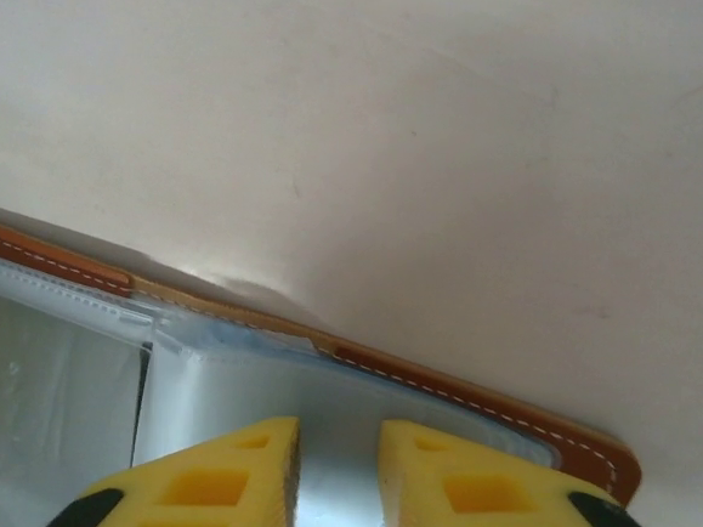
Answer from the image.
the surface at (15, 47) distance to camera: 9.2 centimetres
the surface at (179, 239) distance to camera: 9.5 centimetres
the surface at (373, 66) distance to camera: 8.0 centimetres
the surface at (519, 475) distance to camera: 6.9 centimetres
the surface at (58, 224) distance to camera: 10.0 centimetres
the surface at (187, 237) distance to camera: 9.5 centimetres
